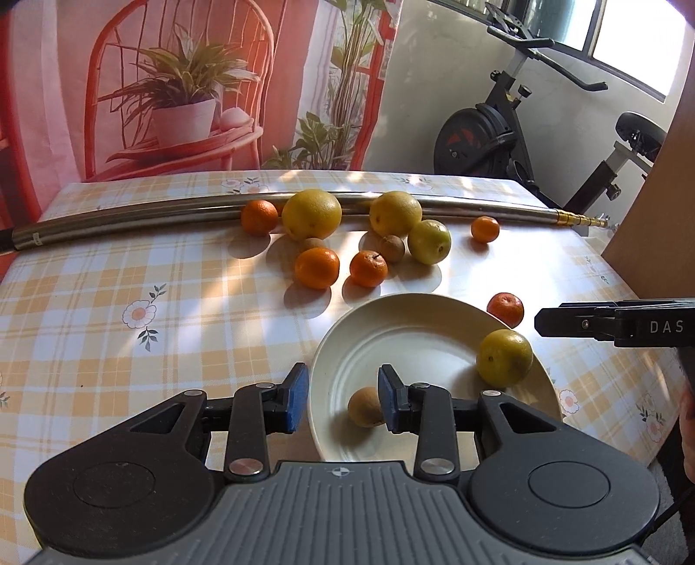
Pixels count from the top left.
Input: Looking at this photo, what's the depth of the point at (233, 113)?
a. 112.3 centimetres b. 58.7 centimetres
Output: b
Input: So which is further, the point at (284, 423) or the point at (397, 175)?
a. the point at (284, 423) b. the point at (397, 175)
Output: b
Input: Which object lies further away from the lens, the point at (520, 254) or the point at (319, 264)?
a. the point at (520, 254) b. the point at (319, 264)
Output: a
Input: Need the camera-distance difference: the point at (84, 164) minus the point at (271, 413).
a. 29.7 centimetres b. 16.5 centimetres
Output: a
